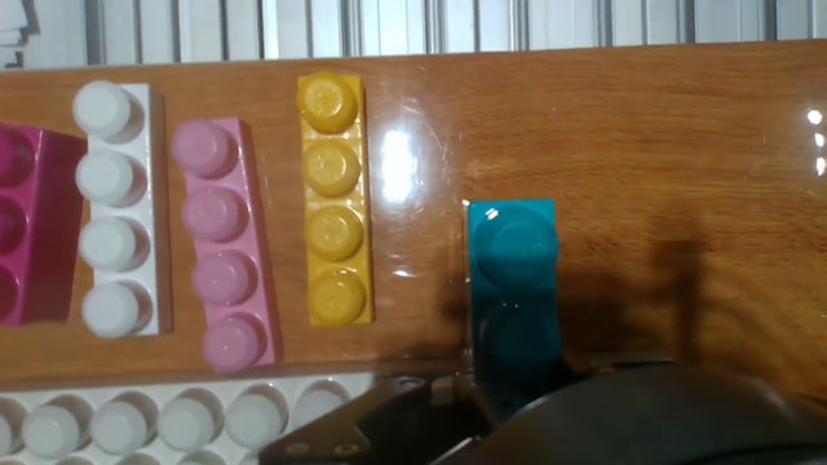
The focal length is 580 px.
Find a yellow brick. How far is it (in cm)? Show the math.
Position in the image: (331, 94)
Opposite edges: (329, 72), (342, 325)
Apparent size = √((342 - 329)² + (325 - 72)²) = 253 px
Physical size ≈ 12.0 cm
Depth = focal length · physical size / apparent size = 580 · 12.0 / 253 = 27.5 cm
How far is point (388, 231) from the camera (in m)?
0.31
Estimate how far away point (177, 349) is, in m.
0.31
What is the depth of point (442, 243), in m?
0.31
